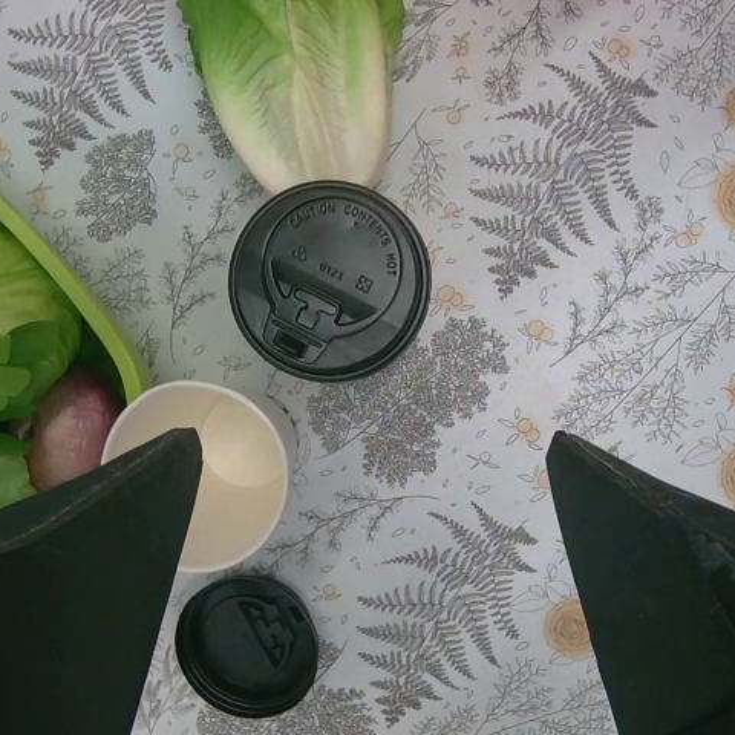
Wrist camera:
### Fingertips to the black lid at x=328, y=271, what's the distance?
5.0 in

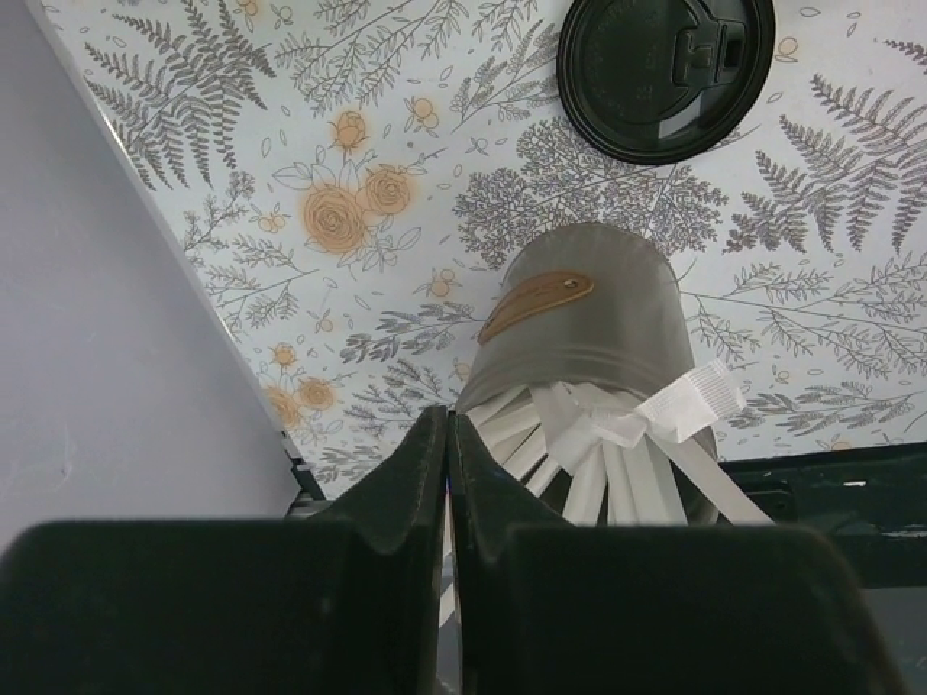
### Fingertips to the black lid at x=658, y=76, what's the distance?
8.4 in

